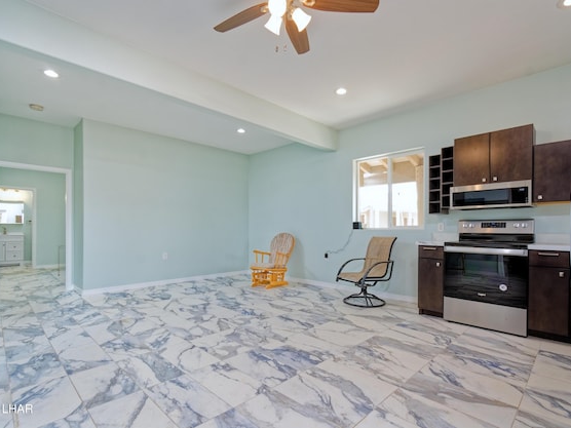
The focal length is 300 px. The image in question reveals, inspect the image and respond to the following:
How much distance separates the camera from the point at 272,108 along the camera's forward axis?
4246mm

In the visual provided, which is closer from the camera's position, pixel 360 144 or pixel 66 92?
pixel 66 92

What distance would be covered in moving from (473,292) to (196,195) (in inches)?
195

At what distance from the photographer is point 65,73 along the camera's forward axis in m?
3.38

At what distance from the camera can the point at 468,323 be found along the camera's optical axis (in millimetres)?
3263

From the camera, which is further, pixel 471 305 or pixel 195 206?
pixel 195 206

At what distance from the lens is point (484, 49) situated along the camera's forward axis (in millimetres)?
2873

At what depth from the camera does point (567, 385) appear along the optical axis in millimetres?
2061

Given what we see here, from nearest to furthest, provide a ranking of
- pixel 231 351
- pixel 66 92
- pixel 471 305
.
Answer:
pixel 231 351 → pixel 471 305 → pixel 66 92

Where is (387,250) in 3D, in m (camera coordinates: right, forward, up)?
(1.45, 4.27, -0.52)

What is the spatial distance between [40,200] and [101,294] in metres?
4.74

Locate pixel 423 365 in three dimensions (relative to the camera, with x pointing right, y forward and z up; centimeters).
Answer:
(108, 235, -119)

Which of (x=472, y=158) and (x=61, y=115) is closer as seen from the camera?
(x=472, y=158)

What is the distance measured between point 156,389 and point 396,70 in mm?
3652

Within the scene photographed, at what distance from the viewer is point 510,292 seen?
9.95 feet

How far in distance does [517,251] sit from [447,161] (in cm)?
137

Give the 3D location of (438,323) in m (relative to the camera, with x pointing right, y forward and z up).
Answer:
(1.70, 3.35, -1.22)

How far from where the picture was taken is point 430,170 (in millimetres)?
4048

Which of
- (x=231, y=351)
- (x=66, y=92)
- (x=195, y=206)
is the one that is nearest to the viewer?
(x=231, y=351)

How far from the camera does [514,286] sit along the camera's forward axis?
3.01 meters

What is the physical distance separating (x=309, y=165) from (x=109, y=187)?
3431 mm

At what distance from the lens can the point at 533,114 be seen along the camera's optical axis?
10.9 feet

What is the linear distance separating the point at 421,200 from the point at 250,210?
12.7ft
